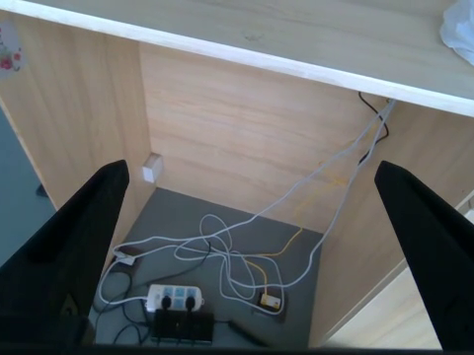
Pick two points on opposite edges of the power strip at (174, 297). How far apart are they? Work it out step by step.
Real size ≈ 17.7 cm
Opposite edges: (145, 300), (201, 295)
Size in the image = √((201 − 145)² + (300 − 295)²) = 56 px
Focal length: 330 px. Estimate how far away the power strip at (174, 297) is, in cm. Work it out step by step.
Distance = focal length × real size / size in the image = 330 × 17.7 / 56 = 104.3 cm
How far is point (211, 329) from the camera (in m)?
1.007
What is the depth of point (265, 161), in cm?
107.3
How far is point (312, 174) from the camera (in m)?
1.050
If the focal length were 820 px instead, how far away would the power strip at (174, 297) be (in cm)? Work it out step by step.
Distance = focal length × real size / size in the image = 820 × 17.7 / 56 = 259.2 cm
